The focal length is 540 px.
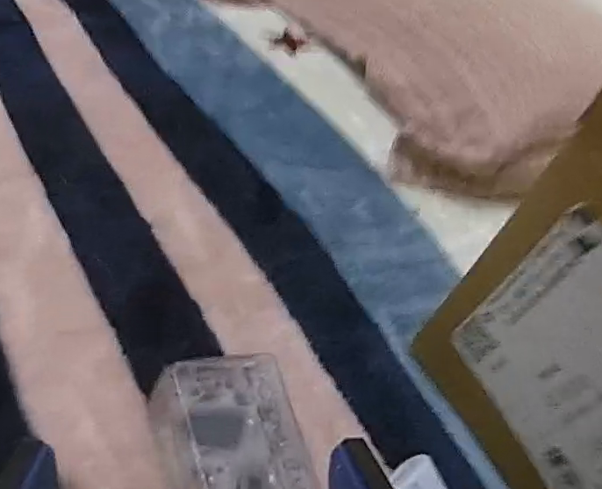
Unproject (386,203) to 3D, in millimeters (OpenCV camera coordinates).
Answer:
(42, -20, 258)

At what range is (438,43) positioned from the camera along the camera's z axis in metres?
0.30

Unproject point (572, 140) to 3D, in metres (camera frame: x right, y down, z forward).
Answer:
(0.073, -0.029, 0.128)

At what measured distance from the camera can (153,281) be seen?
6.99 inches

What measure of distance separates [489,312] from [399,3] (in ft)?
0.79

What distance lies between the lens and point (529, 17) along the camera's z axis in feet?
1.04

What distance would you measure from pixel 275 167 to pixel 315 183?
2.0 cm

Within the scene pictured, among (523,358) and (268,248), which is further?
(268,248)

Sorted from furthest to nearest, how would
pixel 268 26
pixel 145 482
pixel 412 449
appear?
pixel 268 26
pixel 412 449
pixel 145 482

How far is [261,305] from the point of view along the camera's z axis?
188mm

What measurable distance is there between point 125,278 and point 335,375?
79 mm

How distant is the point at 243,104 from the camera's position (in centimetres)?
27.6

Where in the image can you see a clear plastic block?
(240,461)

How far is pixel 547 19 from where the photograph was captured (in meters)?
0.32

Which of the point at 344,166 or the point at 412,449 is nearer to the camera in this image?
the point at 412,449

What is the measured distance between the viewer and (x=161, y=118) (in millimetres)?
245

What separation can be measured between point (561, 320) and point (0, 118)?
0.756ft

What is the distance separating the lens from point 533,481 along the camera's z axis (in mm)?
166
